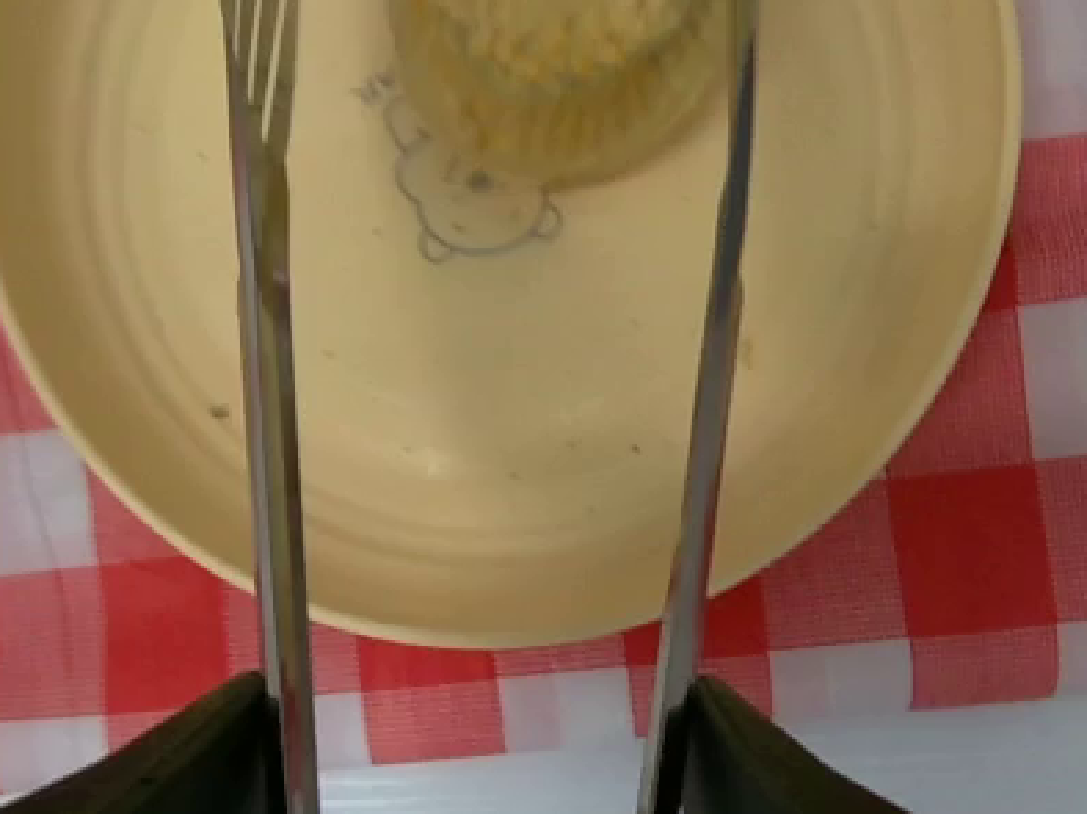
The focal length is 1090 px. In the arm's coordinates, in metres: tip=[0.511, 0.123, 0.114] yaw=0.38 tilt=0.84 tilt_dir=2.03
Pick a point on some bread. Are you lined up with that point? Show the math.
Bread: at (550, 31)
Where the gripper would land if lowered vertically: (519, 650)
Error right in the image ≈ 0.007 m
Error up in the image ≈ 0.108 m
Image right, in the arm's axes = (cos(yaw), sin(yaw)) = (cos(0.38), sin(0.38)) = (0.929, 0.371)
Image up, in the arm's axes = (-sin(yaw), cos(yaw)) = (-0.371, 0.929)
Move = error right * image right + error up * image up = 0.007 * (0.929, 0.371) + 0.108 * (-0.371, 0.929) = (-0.034, 0.103) m
Target = tip + move = (0.511, 0.123) + (-0.034, 0.103) = (0.477, 0.226) m
Distance to move = sqrt((-0.034)^2 + 0.103^2) = 0.108 m
Lined up (within 0.02 m)? 0.108 >= 0.02, so no
